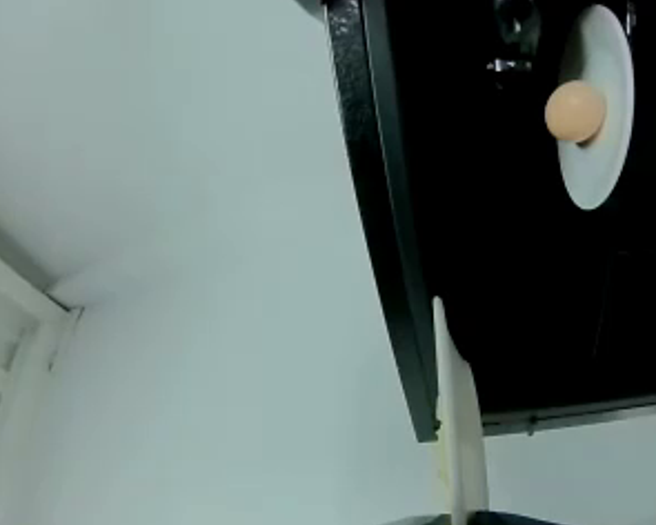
Which one is more in the foreground, the point at (x=365, y=114) or the point at (x=205, y=334)?
Answer:
the point at (x=365, y=114)
Verify: the point at (x=301, y=252) has smaller depth from the camera than the point at (x=223, y=96).
Answer:
no
need distance the point at (x=365, y=114) to the point at (x=419, y=296)
Answer:
118 mm
Estimate how far from the lens the point at (x=330, y=312) is.
Answer:
945 mm
Which is nearest the camera out of the point at (x=287, y=221) and the point at (x=419, y=296)?
Answer:
the point at (x=419, y=296)
